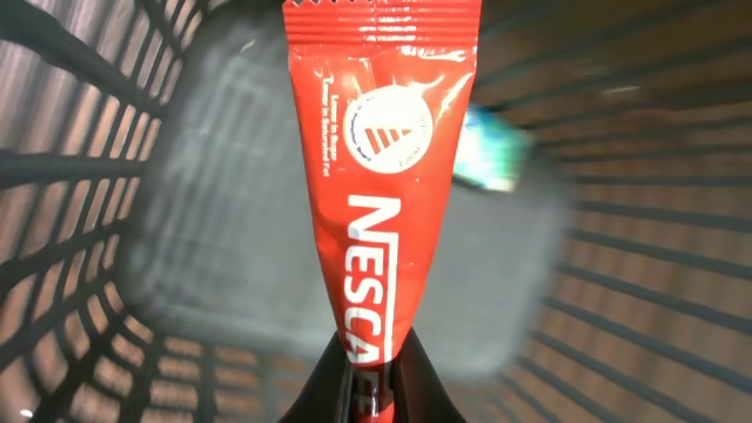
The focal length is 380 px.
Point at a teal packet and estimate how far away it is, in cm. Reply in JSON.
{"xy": [491, 148], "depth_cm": 30.5}
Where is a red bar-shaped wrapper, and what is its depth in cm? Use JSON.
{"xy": [382, 52], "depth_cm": 5.7}
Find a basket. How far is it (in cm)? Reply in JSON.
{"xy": [145, 81], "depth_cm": 16.8}
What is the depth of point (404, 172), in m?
0.061
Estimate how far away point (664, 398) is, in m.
0.273
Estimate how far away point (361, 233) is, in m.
0.064
